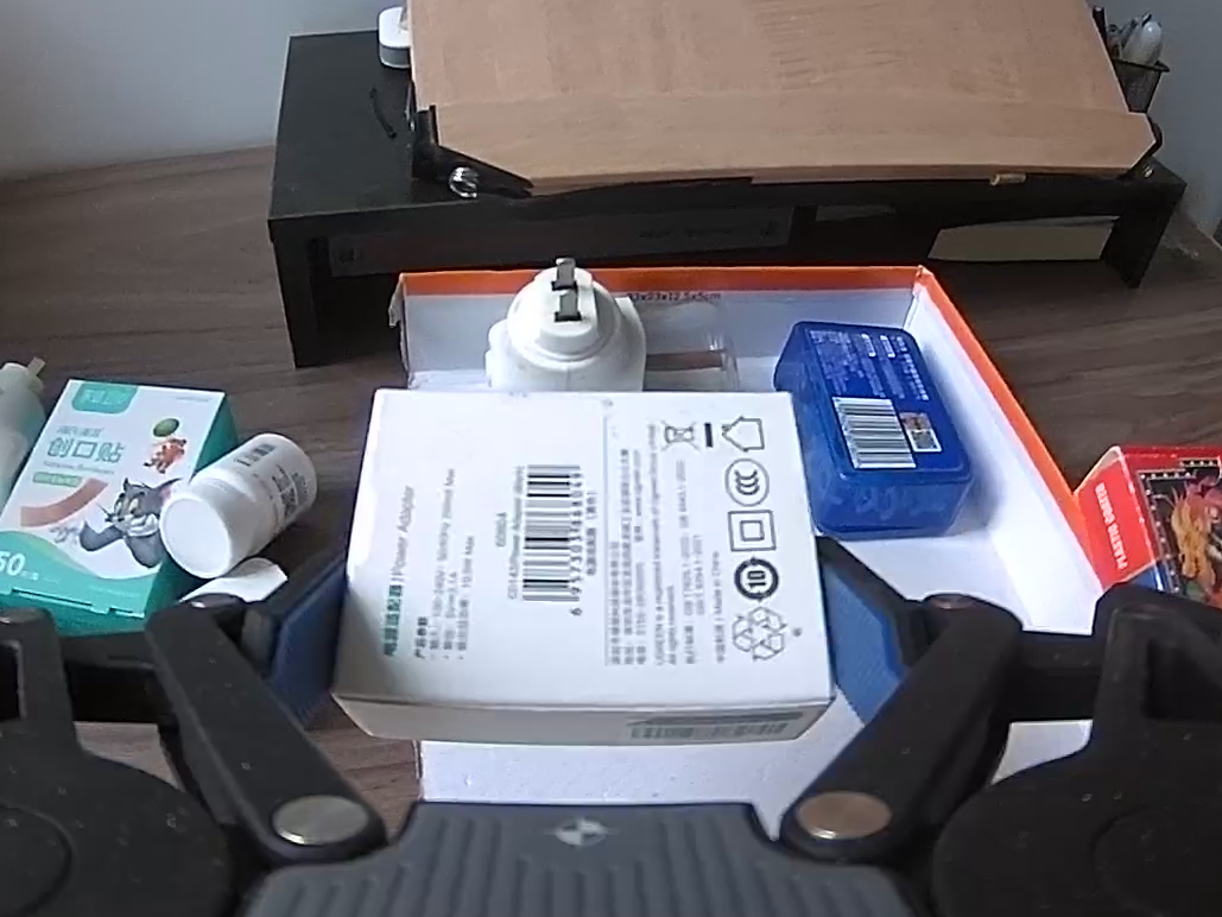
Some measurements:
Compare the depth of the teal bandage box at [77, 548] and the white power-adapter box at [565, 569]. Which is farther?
The teal bandage box
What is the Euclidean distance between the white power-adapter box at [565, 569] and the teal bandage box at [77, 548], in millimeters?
~199 mm
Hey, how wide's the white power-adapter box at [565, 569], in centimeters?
~7.4 cm
